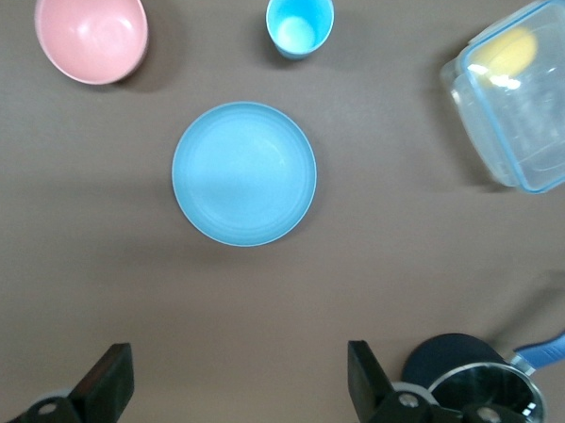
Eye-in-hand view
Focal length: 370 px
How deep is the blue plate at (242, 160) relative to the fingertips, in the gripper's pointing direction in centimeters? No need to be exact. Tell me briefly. I'd say 37 centimetres.
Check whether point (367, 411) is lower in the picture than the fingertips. Yes.
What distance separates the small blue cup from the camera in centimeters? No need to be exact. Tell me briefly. Its depth is about 47 centimetres.
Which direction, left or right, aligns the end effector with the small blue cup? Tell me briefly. Right for the small blue cup.
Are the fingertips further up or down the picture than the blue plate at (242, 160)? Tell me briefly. The fingertips are further down in the picture.
